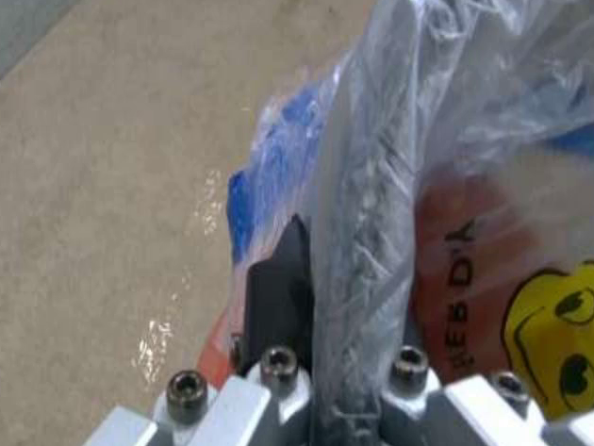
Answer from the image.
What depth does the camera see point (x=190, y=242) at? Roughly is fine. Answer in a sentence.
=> The camera depth at point (x=190, y=242) is 65cm.
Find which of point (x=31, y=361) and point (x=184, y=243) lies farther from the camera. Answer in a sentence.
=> Between point (x=31, y=361) and point (x=184, y=243), the greater distance from the camera belongs to point (x=184, y=243).
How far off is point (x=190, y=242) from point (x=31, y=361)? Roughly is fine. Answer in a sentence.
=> The real-world distance between point (x=31, y=361) and point (x=190, y=242) is approximately 23cm.
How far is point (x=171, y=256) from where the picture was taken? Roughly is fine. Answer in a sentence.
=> The camera's distance to point (x=171, y=256) comes out to 64cm.
